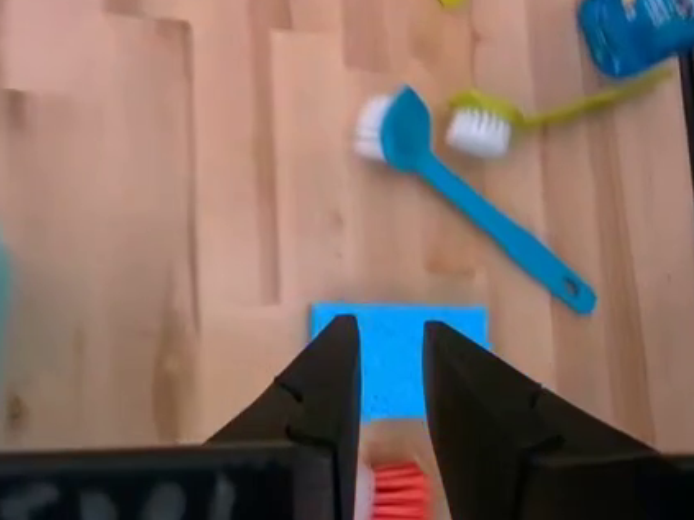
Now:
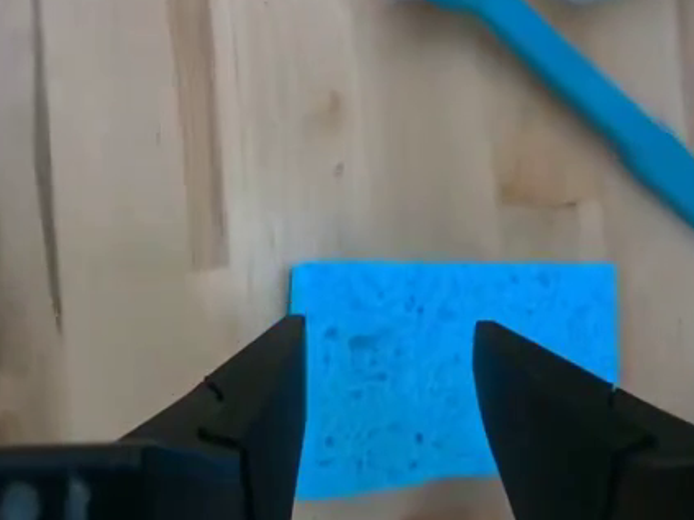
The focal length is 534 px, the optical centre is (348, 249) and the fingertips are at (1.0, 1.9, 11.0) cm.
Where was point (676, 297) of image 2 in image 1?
[532, 328]
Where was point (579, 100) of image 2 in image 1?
[472, 219]
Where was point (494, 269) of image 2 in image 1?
[424, 309]
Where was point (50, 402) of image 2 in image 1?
[194, 379]
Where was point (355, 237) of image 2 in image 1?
[348, 289]
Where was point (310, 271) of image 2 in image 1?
[324, 308]
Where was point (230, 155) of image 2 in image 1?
[283, 245]
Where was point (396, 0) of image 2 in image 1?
[371, 161]
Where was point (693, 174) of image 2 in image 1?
[543, 256]
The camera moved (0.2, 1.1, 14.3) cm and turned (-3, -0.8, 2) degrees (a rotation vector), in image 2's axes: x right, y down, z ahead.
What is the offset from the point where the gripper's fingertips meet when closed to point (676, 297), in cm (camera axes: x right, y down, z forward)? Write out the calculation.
Match in image 1: (532, 328)
Lens distortion: small
With the camera's turn undone = (532, 328) rotated by (3, 0.8, -2) degrees = (541, 293)
Disparity in x = 541 - 676 = -135 px
Pixels from centre = 541 - 348 = 193 px
Depth = (focal length * move right - pixels from centre * move ahead) / disparity = (534 * 0.2 - 193 * 14.3) / (-135) = (106.8 - 2759.9) / (-135) = -2653.1 / (-135) = 19.7 cm
Right of the camera ≈ 12.3 cm
Down from the camera ≈ 1.8 cm
Offset = (right, down, depth) - fingertips = (12.3, 1.8, 19.7) - (1.0, 1.9, 11.0) = (11.3, -0.1, 8.7) cm
Would the fingertips close on that exact spot? no
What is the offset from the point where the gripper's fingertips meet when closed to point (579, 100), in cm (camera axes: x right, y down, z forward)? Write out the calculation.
Match in image 1: (472, 219)
Lens distortion: small
With the camera's turn undone = (472, 219) rotated by (3, 0.8, -2) degrees = (479, 186)
Disparity in x = 479 - 579 = -100 px
Pixels from centre = 479 - 348 = 131 px
Depth = (focal length * move right - pixels from centre * move ahead) / disparity = (534 * 0.2 - 131 * 14.3) / (-100) = (106.8 - 1873.3) / (-100) = -1766.5 / (-100) = 17.7 cm
Right of the camera = (x - centre x) * depth / focal length = (579 - 348) * 17.7 / 534 = 7.7 cm
Down from the camera = (y - centre y) * depth / focal length = (100 - 249) * 17.7 / 534 = -4.9 cm
Offset = (right, down, depth) - fingertips = (7.7, -4.9, 17.7) - (1.0, 1.9, 11.0) = (6.7, -6.8, 6.7) cm
Would the fingertips close on that exact spot? no
